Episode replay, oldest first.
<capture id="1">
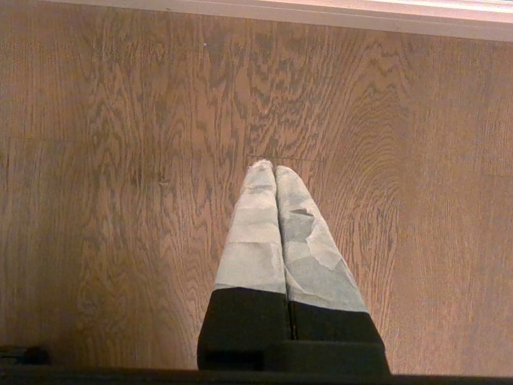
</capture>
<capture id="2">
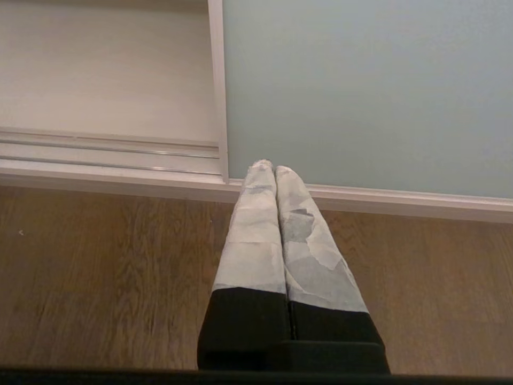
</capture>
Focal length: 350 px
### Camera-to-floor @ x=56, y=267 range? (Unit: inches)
27.3 inches

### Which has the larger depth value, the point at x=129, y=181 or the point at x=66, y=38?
the point at x=66, y=38

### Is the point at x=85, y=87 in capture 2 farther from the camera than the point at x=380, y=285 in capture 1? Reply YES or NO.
YES

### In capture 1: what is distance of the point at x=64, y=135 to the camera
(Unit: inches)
21.6 inches

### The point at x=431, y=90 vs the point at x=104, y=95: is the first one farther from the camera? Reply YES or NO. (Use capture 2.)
NO

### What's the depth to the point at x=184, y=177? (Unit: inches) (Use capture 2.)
28.9 inches

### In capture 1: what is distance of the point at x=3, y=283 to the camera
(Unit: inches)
21.7 inches

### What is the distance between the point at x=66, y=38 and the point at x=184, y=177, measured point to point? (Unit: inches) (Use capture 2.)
20.6 inches

